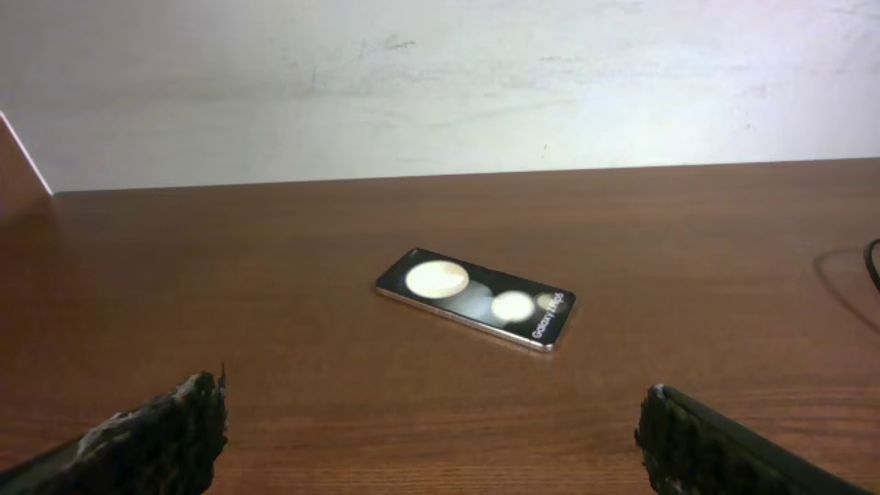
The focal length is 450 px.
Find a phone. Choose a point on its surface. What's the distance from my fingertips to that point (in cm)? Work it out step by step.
Where the fingertips would meet: pixel (436, 406), depth ≈ 9.5 cm
Phone: pixel (517, 308), depth ≈ 36.4 cm
Ahead = object depth - fingertip depth = 36.4 - 9.5 = 26.9 cm
Right of the fingertips ≈ 6.4 cm
Down from the fingertips ≈ 1.5 cm
Straight-line distance = √(ahead² + right² + down²) = √(26.9² + 6.4² + 1.5²) = 27.7 cm
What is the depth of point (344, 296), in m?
0.404
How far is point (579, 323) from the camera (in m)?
0.357
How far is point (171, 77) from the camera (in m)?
0.549
